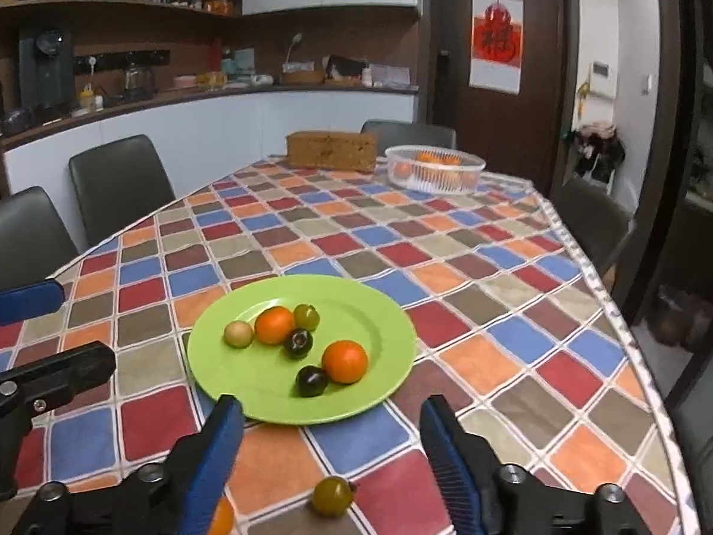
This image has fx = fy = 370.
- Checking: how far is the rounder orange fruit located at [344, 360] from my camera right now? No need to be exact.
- 300 millimeters
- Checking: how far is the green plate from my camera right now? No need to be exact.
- 325 millimeters
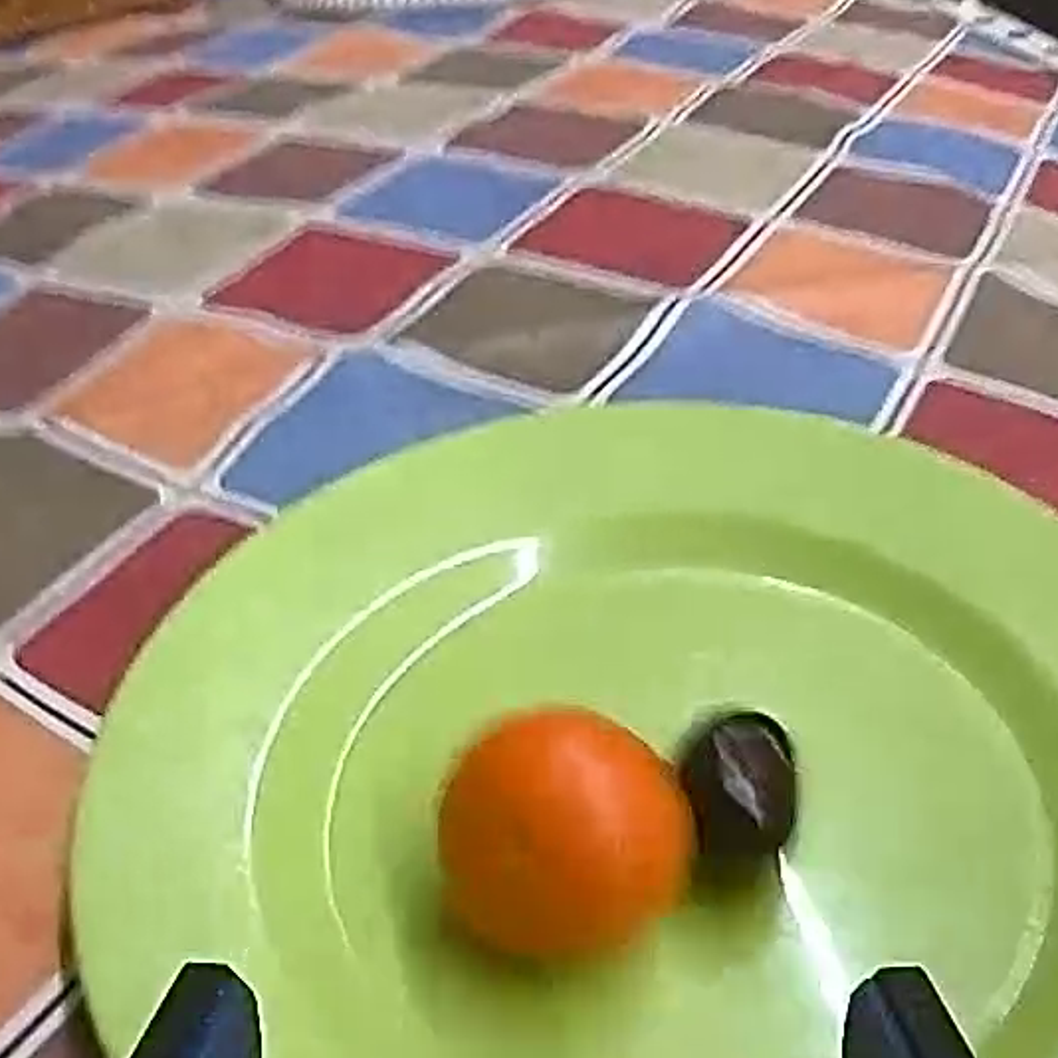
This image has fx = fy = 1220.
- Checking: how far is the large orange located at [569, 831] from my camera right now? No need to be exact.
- 189 millimeters
